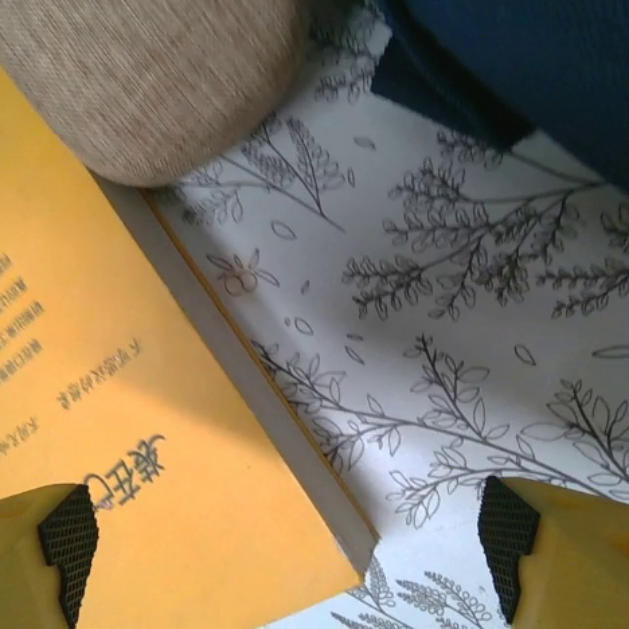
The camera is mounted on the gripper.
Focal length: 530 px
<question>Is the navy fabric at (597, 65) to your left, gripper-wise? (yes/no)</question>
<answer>no</answer>
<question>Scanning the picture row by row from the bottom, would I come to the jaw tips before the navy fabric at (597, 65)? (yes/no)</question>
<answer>yes</answer>
